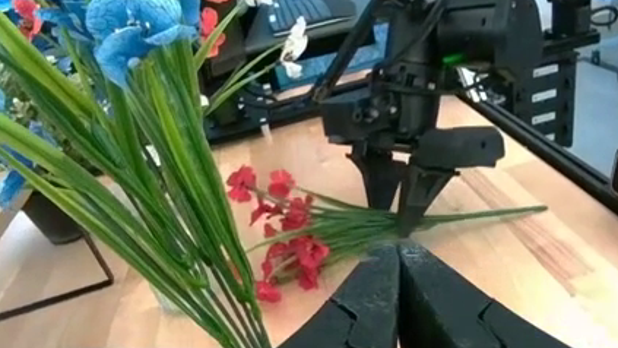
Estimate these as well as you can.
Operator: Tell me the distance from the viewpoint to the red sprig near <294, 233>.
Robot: 45.2 cm.
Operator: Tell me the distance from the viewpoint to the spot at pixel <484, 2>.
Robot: 36.6 cm.
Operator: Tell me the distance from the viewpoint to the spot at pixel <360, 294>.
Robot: 7.7 cm.
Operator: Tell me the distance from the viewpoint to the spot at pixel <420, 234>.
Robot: 46.4 cm.
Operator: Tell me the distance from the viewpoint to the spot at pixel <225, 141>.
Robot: 79.0 cm.
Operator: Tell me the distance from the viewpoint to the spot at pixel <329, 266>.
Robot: 45.3 cm.
